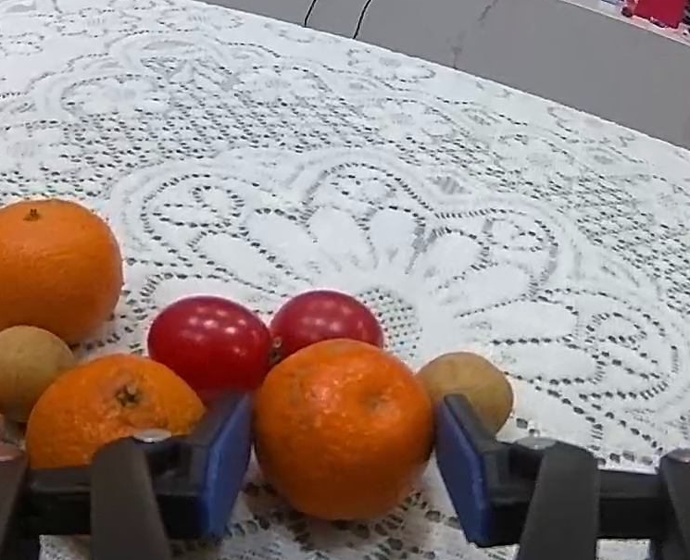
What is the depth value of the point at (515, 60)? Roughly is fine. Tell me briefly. That's 141 centimeters.
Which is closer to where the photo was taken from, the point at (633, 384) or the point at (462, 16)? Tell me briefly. The point at (633, 384) is nearer.
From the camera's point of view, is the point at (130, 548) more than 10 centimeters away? No.
